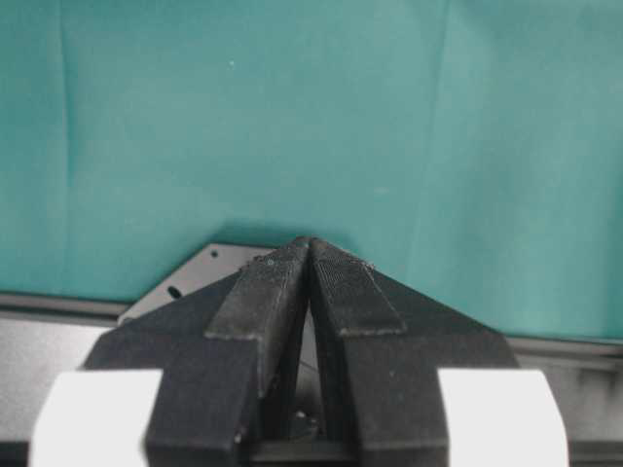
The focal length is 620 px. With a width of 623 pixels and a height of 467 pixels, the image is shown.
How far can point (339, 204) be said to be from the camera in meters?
0.418

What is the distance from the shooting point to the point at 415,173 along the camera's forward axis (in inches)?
16.32

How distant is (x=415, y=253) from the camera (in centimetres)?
43.1

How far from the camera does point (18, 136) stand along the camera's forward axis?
0.397 m

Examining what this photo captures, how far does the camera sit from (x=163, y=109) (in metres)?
0.396

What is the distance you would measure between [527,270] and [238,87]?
9.33 inches

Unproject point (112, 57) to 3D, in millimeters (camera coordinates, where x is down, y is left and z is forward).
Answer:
(-107, 117, 386)

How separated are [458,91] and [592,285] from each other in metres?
0.173

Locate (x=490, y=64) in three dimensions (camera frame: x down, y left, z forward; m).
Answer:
(-0.106, -0.122, 0.397)

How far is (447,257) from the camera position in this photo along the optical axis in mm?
433

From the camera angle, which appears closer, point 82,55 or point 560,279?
point 82,55

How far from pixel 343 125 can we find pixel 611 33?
0.183 metres

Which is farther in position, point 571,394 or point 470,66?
point 571,394

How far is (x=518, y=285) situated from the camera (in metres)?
0.441

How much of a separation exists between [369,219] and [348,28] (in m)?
0.125

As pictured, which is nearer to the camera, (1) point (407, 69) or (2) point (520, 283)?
(1) point (407, 69)

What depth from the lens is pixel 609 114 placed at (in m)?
0.410

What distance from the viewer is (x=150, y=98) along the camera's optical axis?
0.393 m

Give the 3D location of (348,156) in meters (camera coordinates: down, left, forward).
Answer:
(-0.049, -0.031, 0.409)

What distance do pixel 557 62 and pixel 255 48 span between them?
0.195 m

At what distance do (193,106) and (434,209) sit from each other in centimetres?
17.5
